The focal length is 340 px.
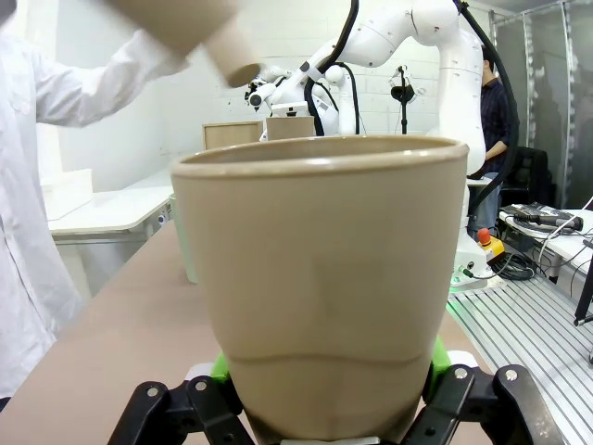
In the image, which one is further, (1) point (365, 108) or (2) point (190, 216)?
(1) point (365, 108)

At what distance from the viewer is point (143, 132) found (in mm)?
2806

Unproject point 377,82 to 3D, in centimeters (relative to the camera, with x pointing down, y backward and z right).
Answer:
(-147.1, -310.8, 80.9)

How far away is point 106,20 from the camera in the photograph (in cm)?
196.7

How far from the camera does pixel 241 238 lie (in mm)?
64

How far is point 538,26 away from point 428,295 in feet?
13.45

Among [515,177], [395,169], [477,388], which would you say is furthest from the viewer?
[515,177]

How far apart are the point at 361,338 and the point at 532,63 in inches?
162.21

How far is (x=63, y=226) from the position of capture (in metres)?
0.99

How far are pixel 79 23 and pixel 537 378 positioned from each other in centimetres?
282.4

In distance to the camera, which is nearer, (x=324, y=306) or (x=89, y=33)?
(x=324, y=306)

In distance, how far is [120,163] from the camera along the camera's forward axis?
2443 millimetres

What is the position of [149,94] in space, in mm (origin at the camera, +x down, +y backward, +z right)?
(-1302, -2876, -1435)

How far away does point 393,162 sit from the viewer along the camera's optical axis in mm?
57

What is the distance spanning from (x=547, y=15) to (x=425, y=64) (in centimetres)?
157.2

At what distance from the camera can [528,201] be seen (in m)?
2.37

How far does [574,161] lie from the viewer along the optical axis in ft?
8.05

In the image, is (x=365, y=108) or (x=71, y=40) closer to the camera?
(x=71, y=40)

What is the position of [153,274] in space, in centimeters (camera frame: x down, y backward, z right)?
(9.2, -61.9, -28.4)

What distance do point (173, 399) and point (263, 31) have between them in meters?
3.64

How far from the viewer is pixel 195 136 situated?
331.2 centimetres

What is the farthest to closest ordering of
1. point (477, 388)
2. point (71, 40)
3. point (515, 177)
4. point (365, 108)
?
point (365, 108), point (515, 177), point (71, 40), point (477, 388)

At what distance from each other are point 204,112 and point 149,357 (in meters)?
3.25
